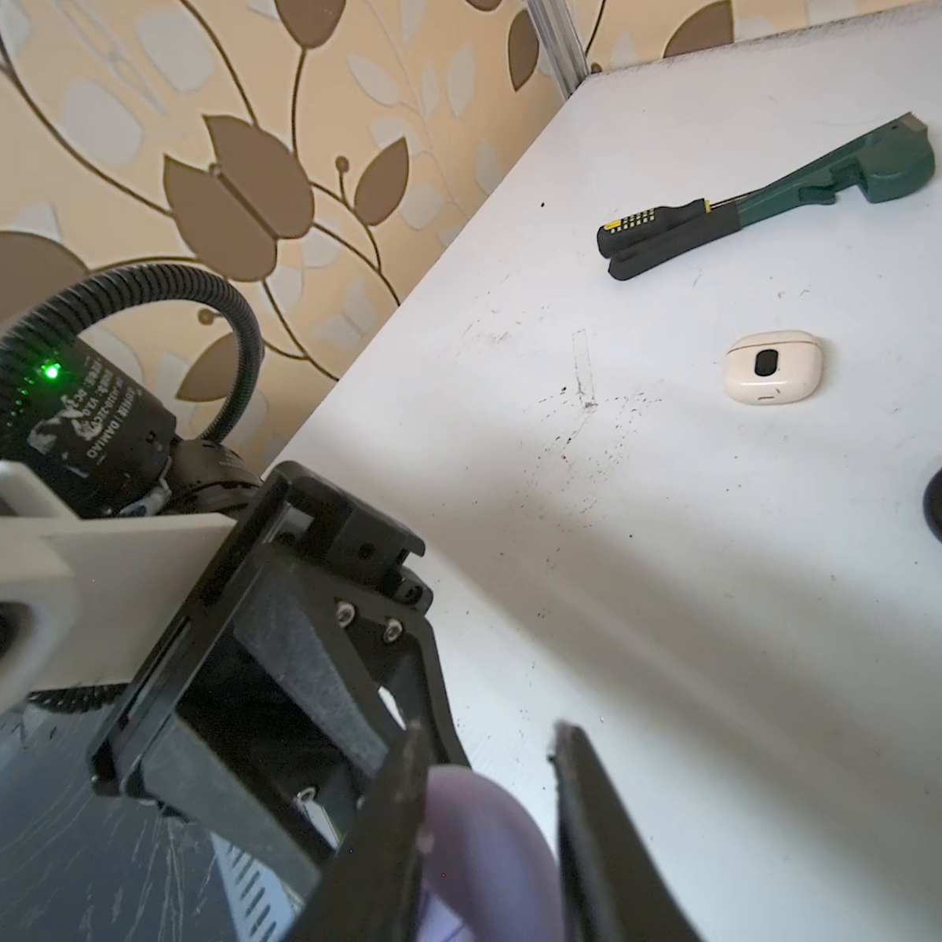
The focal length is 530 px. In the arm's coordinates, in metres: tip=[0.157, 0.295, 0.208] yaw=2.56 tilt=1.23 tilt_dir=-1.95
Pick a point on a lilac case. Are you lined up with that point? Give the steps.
Lilac case: pixel (494, 856)
Spot straight below the gripper: (719, 859)
Offset right in the image ≈ -0.003 m
Offset up in the image ≈ -0.013 m
Image right, in the arm's axes = (cos(yaw), sin(yaw)) = (cos(2.56), sin(2.56)) = (-0.836, 0.549)
Image up, in the arm's axes = (-sin(yaw), cos(yaw)) = (-0.549, -0.836)
Move = offset right × image right + offset up × image up = -0.003 × (-0.836, 0.549) + (-0.013) × (-0.549, -0.836) = (0.010, 0.009) m
Target = tip + move = (0.157, 0.295) + (0.010, 0.009) = (0.167, 0.304) m
Length of the move = √(0.010² + 0.009²) = 0.013 m
Lined up (within 0.02 m)? 0.013 < 0.02, so yes
